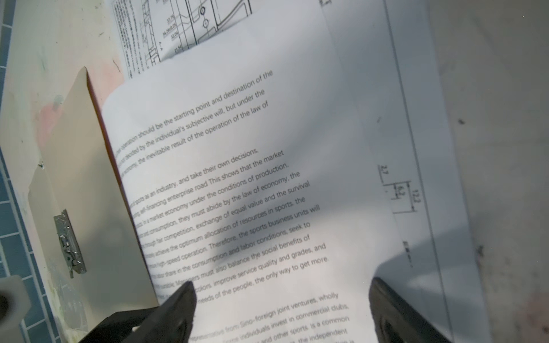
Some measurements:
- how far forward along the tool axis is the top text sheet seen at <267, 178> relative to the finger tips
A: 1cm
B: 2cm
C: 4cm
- C: 4cm
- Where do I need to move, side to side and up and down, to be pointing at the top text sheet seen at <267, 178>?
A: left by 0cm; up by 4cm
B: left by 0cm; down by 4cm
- A: left by 0cm; up by 4cm
